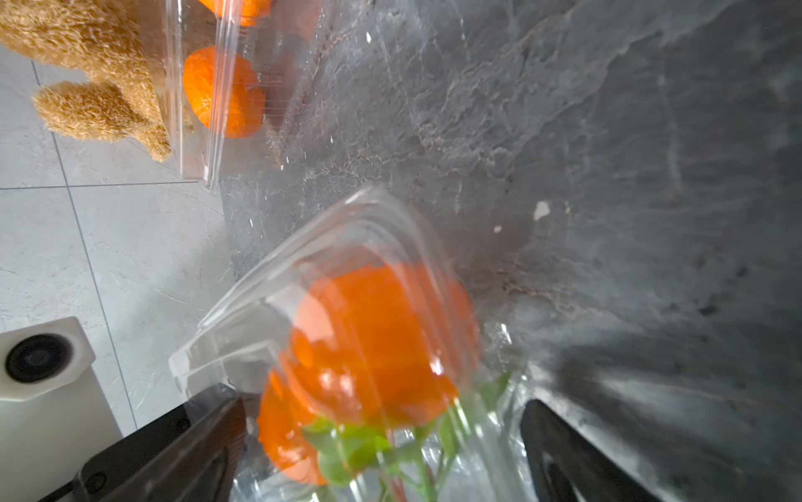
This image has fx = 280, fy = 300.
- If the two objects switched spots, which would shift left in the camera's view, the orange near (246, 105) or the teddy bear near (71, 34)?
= the orange
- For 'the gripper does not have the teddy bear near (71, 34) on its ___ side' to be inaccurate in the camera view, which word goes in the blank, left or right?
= left
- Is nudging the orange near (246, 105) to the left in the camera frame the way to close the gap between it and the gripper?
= no
